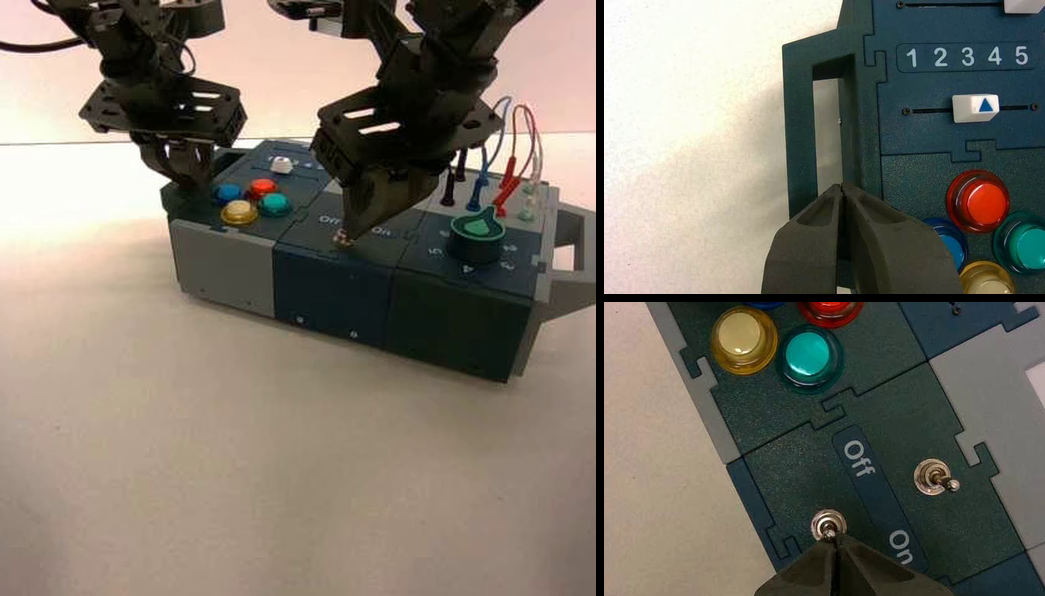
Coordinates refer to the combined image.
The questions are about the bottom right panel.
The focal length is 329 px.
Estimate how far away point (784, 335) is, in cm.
15.7
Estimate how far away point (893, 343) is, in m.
0.15
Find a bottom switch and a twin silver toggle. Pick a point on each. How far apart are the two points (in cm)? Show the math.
Bottom switch: at (827, 525), depth ~ 15.7 cm
Twin silver toggle: at (933, 477), depth ~ 14.8 cm
Difference in the image plane ~ 5.3 cm
Depth difference = 15.7 - 14.8 = 0.9 cm
Distance = sqrt(difference in the image plane**2 + depth difference**2) = sqrt(5.3**2 + 0.9**2) = 5.4 cm
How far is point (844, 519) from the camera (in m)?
0.16
